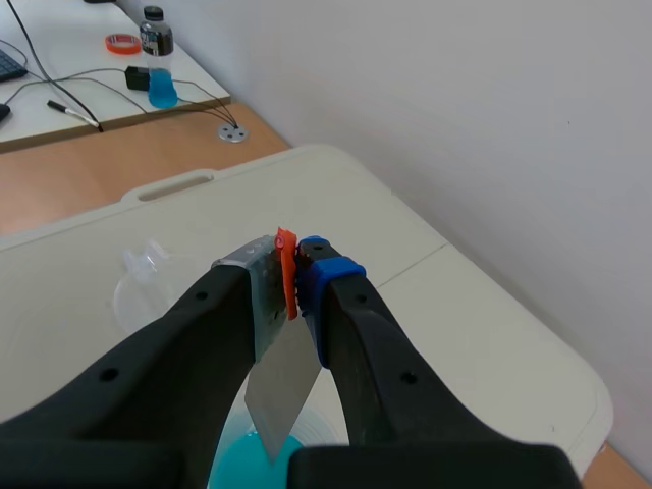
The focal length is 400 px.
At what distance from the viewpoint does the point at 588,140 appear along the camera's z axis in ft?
1.677

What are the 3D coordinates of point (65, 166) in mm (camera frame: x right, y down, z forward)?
(-546, -156, 809)

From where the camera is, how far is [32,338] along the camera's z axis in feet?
1.195

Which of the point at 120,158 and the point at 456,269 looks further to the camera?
the point at 120,158

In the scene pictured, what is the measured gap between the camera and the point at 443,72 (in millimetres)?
625

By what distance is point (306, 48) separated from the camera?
829 millimetres

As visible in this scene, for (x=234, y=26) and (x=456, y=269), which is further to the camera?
(x=234, y=26)

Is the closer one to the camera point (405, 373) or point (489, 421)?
point (405, 373)

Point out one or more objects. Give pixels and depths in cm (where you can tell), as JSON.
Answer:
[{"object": "plate", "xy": [280, 391]}, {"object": "blue solution", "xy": [250, 464], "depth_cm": 30.7}, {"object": "tape roll", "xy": [123, 43], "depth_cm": 113.5}, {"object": "bottle", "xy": [156, 63], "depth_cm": 93.6}]

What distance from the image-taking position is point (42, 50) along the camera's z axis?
1.042 metres

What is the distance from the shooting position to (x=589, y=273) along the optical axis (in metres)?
0.576

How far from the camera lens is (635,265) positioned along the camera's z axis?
0.525m

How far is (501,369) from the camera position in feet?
1.466

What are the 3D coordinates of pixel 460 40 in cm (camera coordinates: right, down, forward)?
(19.1, -29.9, 58.4)

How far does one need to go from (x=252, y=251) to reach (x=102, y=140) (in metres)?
0.942

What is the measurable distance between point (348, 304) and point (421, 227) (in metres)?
0.506

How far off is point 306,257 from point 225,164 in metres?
0.858

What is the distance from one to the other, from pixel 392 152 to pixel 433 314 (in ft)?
1.274
